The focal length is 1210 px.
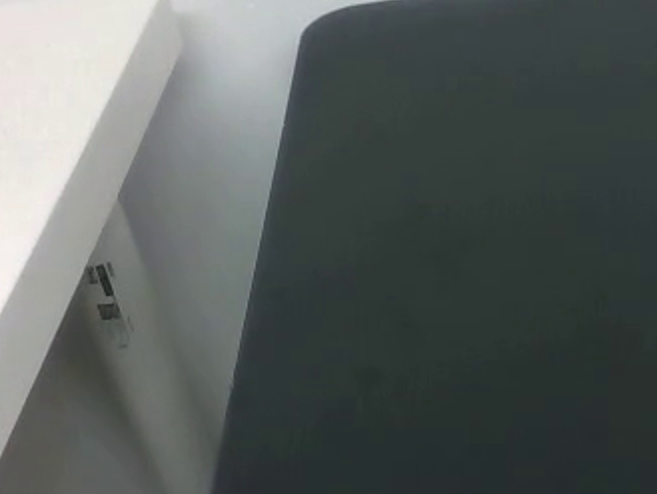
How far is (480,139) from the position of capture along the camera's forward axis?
45.7 cm

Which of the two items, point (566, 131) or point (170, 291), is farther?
point (170, 291)

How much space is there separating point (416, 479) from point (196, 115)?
1.105 ft

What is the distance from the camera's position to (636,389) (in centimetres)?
33.5

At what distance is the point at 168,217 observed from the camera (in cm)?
66.4

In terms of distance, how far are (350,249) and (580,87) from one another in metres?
0.125

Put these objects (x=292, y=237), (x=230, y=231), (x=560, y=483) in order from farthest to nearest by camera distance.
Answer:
(x=230, y=231)
(x=292, y=237)
(x=560, y=483)

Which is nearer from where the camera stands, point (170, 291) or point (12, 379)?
point (12, 379)

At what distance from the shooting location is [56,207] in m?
0.450

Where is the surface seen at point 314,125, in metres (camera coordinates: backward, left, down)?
(-0.489, 0.005, -0.048)

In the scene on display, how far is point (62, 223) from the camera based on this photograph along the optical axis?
17.73 inches

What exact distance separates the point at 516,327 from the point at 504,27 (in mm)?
200

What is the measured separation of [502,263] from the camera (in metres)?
0.394

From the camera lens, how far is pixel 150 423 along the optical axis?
643 millimetres

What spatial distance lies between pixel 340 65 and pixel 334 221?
0.116 m

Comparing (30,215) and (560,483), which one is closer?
(560,483)

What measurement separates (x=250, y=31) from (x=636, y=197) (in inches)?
9.64

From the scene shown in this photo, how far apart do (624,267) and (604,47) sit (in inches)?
5.78

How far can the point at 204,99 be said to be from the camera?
0.618m

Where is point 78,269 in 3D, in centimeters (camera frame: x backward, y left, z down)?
(-45.5, 9.0, 0.8)

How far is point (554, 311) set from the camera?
0.369 metres

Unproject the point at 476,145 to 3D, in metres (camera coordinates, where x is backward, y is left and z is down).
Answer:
(-0.454, -0.055, -0.038)

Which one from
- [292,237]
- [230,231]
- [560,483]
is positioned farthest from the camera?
[230,231]
